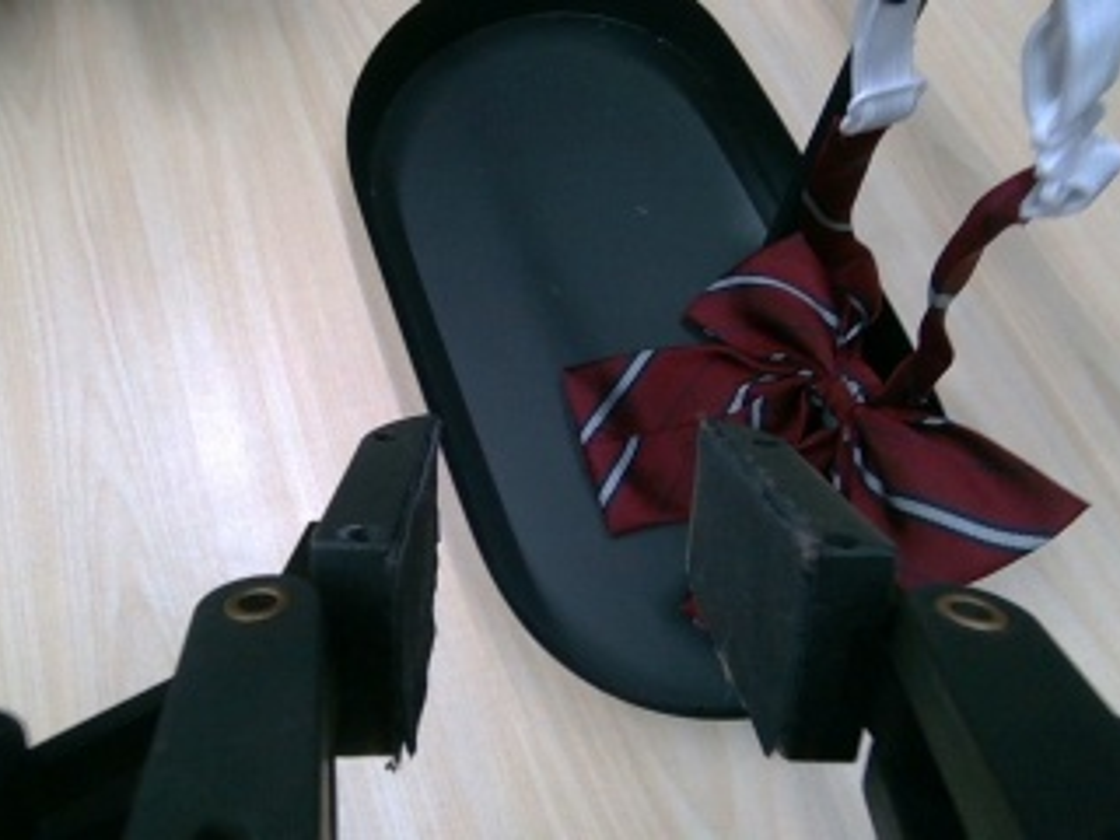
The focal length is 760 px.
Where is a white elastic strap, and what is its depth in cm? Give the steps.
Pixel: (887, 85)
Endpoints: (852, 64), (915, 71)
Size in the image = √((915 − 852)² + (71 − 64)²) = 63 px
True size ≈ 1.3 cm
Depth = focal length × true size ÷ size in the image = 760 × 1.3 ÷ 63 = 15.7 cm
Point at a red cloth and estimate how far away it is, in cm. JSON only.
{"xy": [964, 505], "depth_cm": 21.1}
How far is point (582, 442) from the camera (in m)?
0.276
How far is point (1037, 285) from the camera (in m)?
0.282
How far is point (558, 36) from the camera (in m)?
0.332
